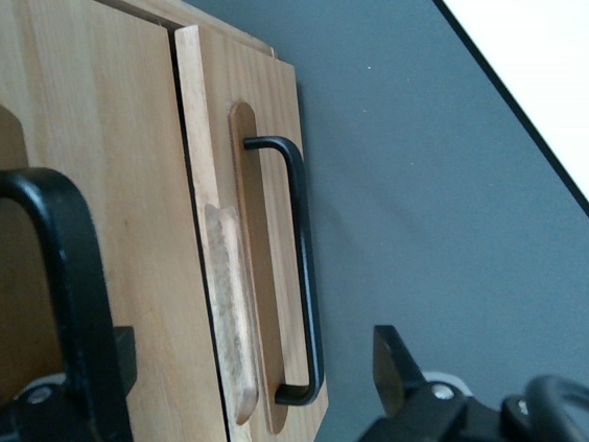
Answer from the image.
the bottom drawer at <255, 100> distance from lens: 26 centimetres
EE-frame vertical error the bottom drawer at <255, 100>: Up by 10 centimetres
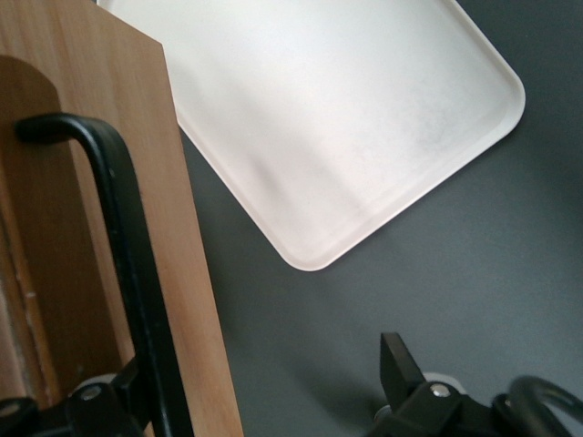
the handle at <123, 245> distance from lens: 11 centimetres
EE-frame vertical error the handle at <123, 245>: Up by 5 centimetres
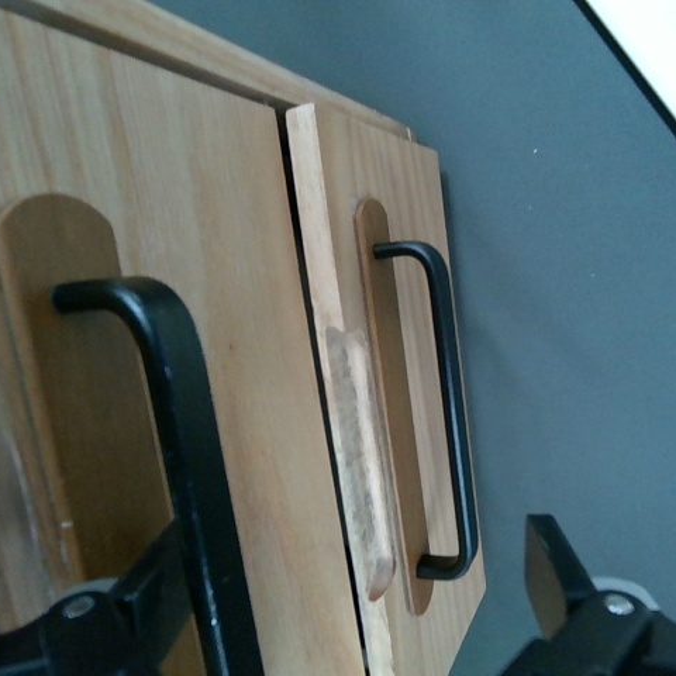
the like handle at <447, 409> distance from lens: 26 centimetres
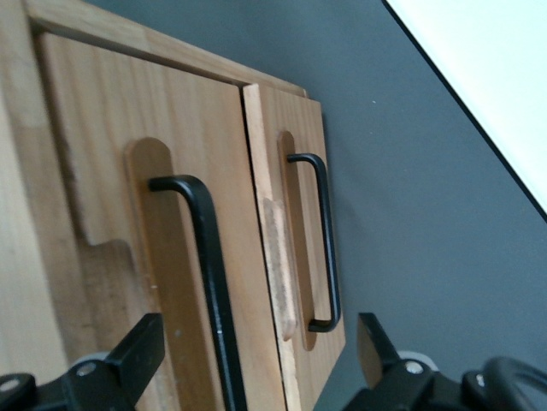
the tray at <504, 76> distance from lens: 32 centimetres
